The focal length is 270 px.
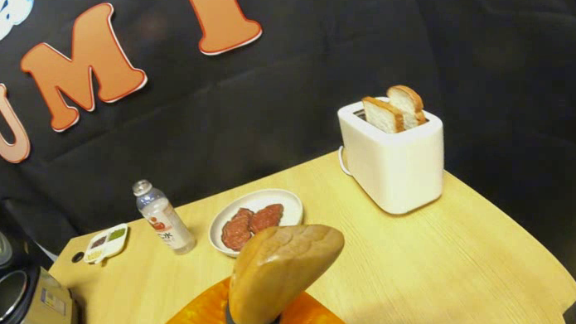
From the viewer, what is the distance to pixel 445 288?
0.253 metres

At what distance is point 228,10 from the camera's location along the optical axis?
1.669 feet

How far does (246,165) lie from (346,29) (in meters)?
0.480

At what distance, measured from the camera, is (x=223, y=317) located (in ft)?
0.302

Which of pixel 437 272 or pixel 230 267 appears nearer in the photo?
pixel 437 272

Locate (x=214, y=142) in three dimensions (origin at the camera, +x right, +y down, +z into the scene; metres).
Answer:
(-0.185, -0.057, 0.649)

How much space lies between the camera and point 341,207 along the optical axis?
483 mm

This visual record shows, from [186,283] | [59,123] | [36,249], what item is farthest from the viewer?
[36,249]

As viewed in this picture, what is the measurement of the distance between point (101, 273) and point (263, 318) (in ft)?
2.100

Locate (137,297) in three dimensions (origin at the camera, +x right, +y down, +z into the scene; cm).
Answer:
(-27.3, 30.0, 38.5)

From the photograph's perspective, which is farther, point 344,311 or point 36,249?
point 36,249

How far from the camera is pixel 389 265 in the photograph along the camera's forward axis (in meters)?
0.325

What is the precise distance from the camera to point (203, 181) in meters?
0.694

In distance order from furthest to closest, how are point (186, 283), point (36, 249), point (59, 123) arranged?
point (36, 249) → point (59, 123) → point (186, 283)

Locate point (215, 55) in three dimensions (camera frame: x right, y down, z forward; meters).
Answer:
(-0.162, -0.280, 0.554)

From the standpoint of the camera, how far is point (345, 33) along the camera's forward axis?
58.6cm

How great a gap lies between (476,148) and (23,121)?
4.617 ft

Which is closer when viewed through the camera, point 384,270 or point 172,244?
point 384,270

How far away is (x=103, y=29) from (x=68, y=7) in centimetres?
15.6

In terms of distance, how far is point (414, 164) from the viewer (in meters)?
0.356

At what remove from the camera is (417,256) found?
0.321 m

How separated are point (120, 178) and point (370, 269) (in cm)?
67.3

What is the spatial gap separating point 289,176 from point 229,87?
0.941 feet
